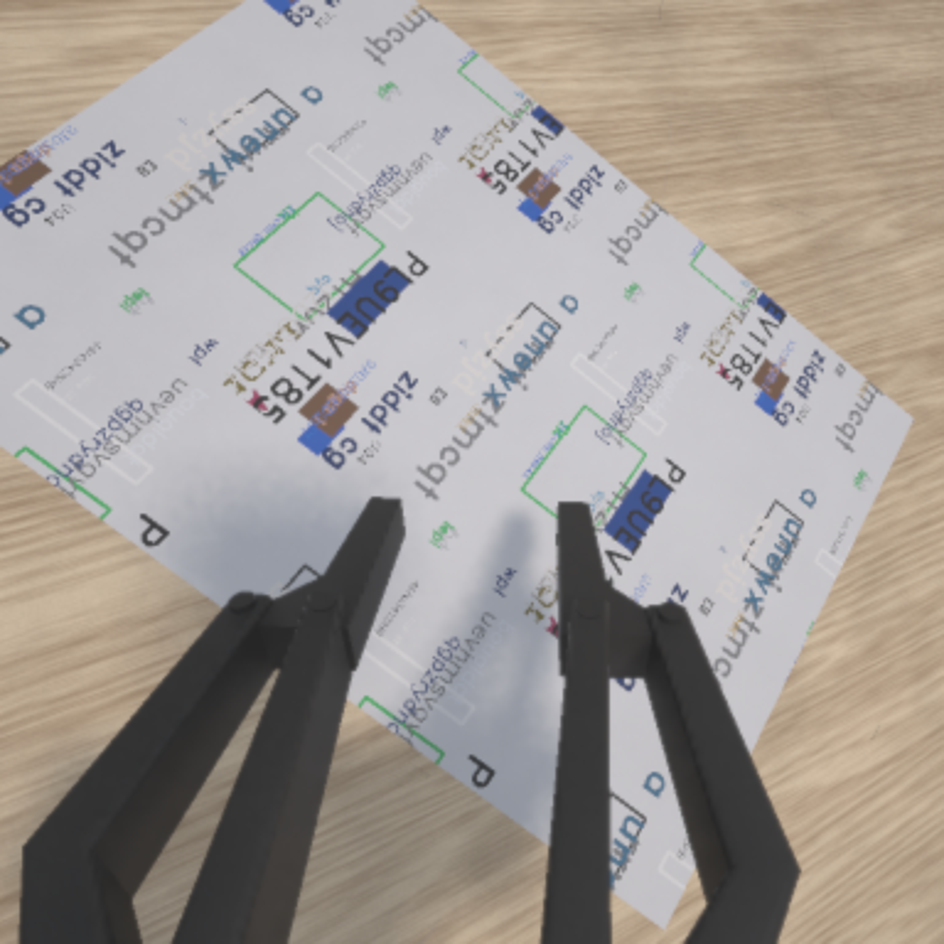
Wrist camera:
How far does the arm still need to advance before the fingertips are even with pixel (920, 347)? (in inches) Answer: Roughly 4.9 in.
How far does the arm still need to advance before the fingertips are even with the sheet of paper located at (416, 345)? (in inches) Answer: Roughly 2.6 in.
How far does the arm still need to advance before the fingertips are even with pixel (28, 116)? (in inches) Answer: Roughly 3.4 in.
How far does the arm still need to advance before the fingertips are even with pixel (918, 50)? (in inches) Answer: Roughly 9.6 in.
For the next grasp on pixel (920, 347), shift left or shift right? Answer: I'd say right.
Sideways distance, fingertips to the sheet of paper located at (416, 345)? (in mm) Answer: About 27 mm left, I think.
